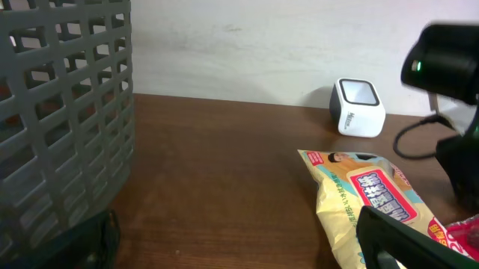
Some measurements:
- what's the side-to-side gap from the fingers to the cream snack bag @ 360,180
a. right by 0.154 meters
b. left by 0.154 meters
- a
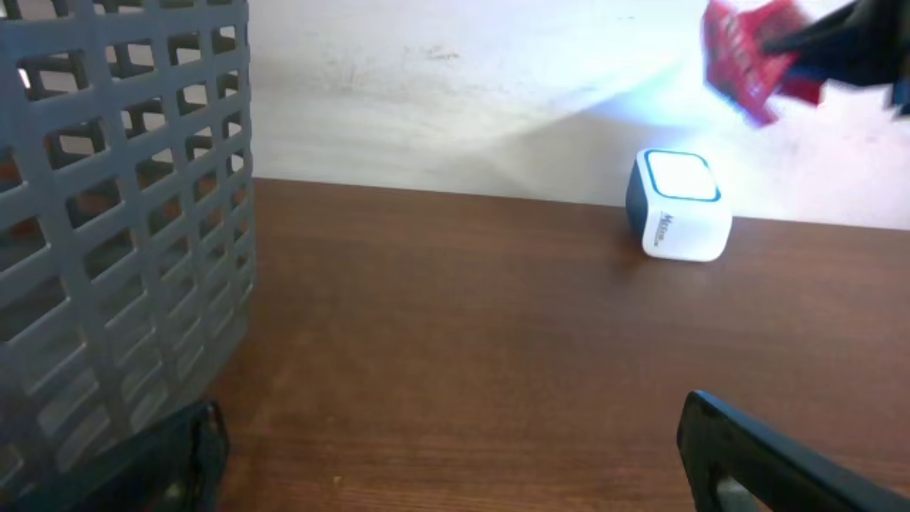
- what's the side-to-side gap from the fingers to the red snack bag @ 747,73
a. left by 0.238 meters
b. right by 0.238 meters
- b
